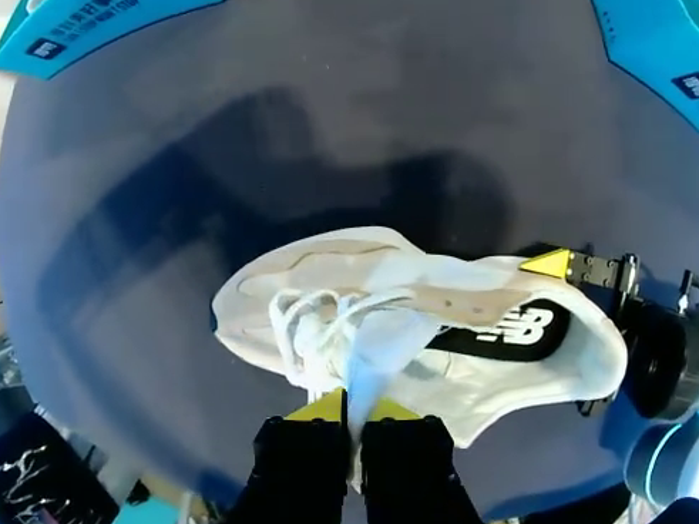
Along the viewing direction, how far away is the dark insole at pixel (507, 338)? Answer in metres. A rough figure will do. roughly 0.20m
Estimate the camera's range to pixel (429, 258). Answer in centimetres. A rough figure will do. roughly 17cm
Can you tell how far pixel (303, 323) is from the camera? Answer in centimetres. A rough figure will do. roughly 16cm
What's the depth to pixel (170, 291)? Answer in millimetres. roughly 254mm
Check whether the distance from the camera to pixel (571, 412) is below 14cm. no
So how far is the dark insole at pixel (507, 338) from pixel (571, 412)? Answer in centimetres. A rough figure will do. roughly 20cm
